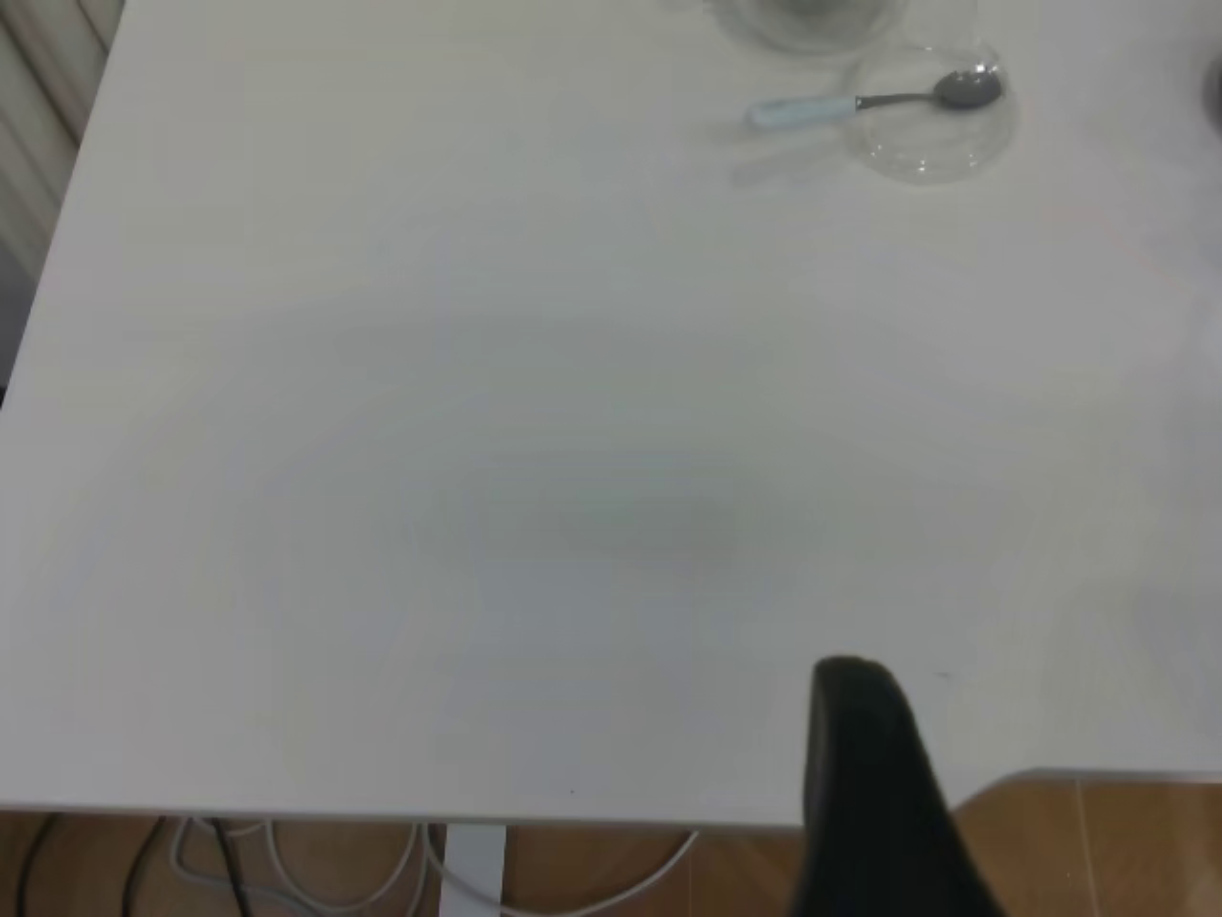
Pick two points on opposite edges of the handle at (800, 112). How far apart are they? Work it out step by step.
True size ≈ 5.4 cm
Opposite edges: (747, 117), (855, 107)
Size in pixels = √((855 - 747)² + (117 - 107)²) = 108 px
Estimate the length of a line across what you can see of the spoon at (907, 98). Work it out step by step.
True size ≈ 12.5 cm
Opposite edges: (752, 125), (1000, 83)
Size in pixels = √((1000 - 752)² + (125 - 83)²) = 252 px
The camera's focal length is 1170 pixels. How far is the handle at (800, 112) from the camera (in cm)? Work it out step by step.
Distance from the camera = focal length × true size / size in pixels = 1170 × 5.4 / 108 = 58.5 cm
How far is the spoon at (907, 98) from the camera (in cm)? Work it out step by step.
Distance from the camera = focal length × true size / size in pixels = 1170 × 12.5 / 252 = 58.0 cm
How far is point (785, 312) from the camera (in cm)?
53.5
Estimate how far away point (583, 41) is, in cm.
60.8
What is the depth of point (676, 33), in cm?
60.8
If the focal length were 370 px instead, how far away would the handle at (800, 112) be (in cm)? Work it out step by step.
Distance from the camera = focal length × true size / size in pixels = 370 × 5.4 / 108 = 18.5 cm
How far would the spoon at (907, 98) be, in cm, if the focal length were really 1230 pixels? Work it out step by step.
Distance from the camera = focal length × true size / size in pixels = 1230 × 12.5 / 252 = 61.0 cm
